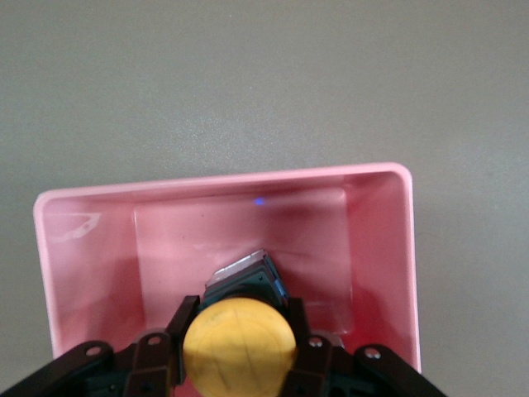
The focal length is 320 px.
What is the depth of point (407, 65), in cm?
18.6
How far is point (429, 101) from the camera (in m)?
0.187
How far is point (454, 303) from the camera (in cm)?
19.4
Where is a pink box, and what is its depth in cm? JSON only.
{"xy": [129, 248], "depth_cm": 17.9}
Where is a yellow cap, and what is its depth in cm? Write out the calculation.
Pixel: (240, 342)
Opposite edges: (183, 347), (295, 347)
Apparent size = 295 − 183 = 112 px
Real size ≈ 3.8 cm
Depth = focal length × real size / apparent size = 320 × 3.8 / 112 = 10.9 cm
